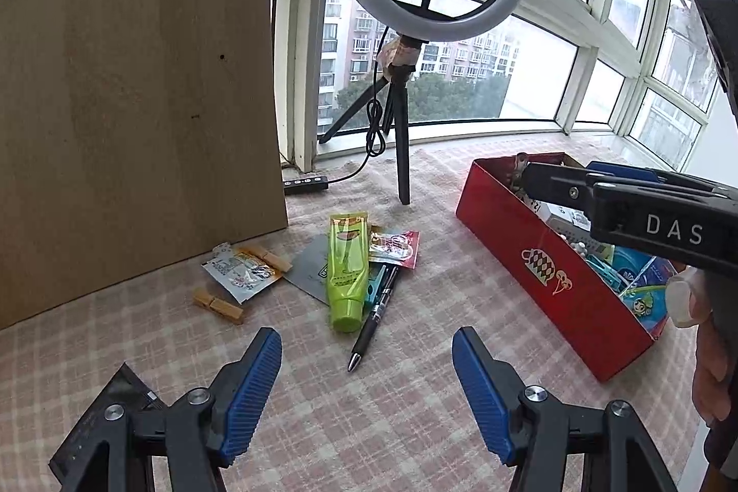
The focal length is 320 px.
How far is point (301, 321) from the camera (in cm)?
28.2
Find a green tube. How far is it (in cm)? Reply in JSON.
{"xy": [348, 260], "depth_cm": 31.7}
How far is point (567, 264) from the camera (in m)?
0.272
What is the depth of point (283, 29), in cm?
32.2
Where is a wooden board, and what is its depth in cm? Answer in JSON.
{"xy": [120, 147], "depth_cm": 21.8}
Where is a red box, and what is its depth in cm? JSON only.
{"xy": [590, 316], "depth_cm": 25.5}
